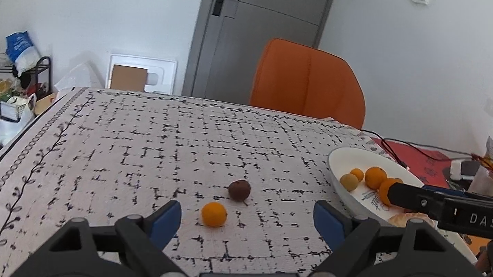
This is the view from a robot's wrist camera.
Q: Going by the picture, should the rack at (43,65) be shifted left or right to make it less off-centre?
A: right
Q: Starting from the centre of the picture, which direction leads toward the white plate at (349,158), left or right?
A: right
